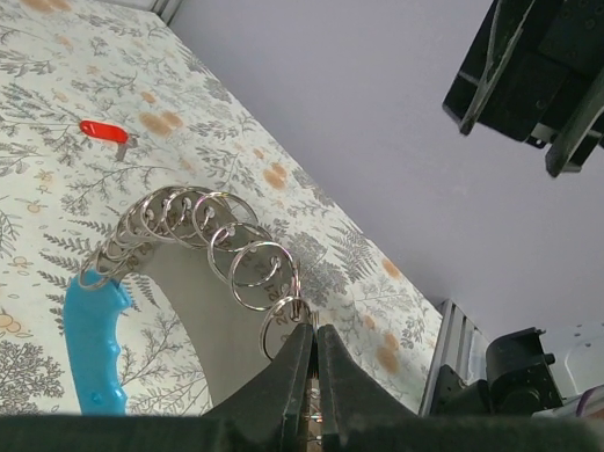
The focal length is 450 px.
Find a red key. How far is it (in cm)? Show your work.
Location: (104, 130)
Edge pixels: (79, 125), (128, 137)
Size in the image = sqrt((128 - 79)^2 + (137 - 125)^2) = 50 px
Physical size: about 4.9 cm
Depth = focal length * physical size / size in the image = 450 * 4.9 / 50 = 44.1 cm
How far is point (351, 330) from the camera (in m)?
0.553
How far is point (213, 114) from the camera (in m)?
0.665
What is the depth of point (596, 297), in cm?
75.5
